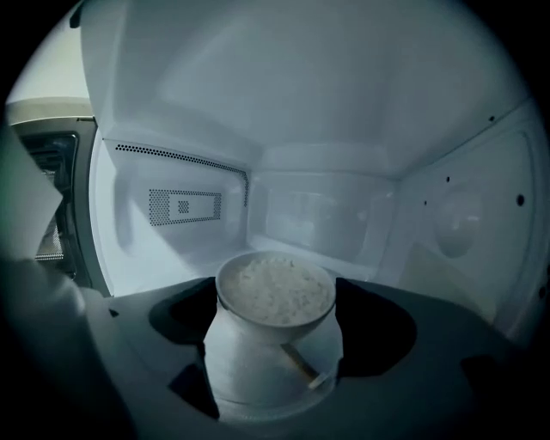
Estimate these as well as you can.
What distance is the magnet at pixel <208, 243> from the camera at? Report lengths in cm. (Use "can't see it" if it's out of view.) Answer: can't see it
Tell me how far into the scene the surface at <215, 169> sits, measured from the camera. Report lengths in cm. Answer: 21.1 cm
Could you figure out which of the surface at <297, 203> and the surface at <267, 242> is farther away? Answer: The surface at <267, 242>
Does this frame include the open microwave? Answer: Yes
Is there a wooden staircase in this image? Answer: No
